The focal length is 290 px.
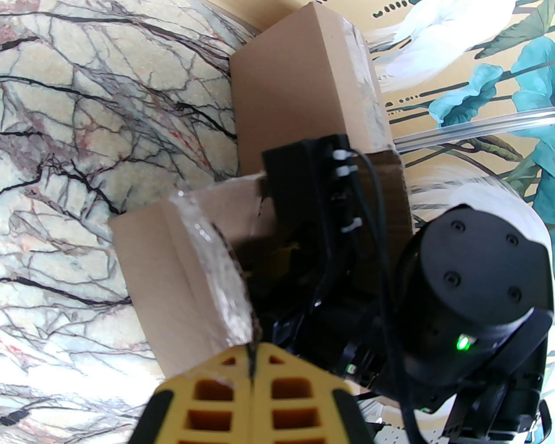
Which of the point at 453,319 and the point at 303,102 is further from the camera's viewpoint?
the point at 303,102

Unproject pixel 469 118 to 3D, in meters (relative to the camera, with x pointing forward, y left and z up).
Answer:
(0.596, -0.618, 0.268)

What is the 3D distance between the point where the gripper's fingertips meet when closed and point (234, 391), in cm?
2.9

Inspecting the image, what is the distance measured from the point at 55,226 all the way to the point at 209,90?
25.5cm

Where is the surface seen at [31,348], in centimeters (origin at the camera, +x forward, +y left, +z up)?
(18.7, 21.2, -13.1)

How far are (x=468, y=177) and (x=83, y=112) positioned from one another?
2.899ft

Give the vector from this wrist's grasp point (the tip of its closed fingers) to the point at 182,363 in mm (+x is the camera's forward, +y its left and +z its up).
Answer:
(124, 54, -82)

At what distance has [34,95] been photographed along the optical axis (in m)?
0.21

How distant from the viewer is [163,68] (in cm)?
31.4

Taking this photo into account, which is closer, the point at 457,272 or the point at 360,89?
the point at 457,272

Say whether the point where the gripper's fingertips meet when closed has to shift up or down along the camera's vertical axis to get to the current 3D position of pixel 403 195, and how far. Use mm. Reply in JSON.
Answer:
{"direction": "up", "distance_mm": 58}

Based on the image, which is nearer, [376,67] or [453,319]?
[453,319]

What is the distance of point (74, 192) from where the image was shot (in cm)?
24.1

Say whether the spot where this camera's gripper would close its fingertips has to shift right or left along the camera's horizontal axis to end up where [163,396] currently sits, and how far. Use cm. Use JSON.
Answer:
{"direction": "left", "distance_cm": 1.6}

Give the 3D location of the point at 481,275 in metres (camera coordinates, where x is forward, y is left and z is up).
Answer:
(0.072, -0.080, -0.022)

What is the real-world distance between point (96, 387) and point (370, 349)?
0.27m

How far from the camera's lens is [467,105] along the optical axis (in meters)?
0.55

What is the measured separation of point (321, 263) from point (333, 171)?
0.164 feet

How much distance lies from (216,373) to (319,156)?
4.45 inches

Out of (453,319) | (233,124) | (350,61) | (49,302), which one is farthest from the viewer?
(233,124)

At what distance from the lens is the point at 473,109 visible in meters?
0.56

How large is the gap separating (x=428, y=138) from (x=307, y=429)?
0.91 meters

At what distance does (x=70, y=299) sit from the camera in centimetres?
22.6

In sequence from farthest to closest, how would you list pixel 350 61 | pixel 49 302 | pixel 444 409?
pixel 444 409
pixel 350 61
pixel 49 302

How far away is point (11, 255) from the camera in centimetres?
19.0

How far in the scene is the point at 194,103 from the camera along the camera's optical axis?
341 millimetres

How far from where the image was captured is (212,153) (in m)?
0.35
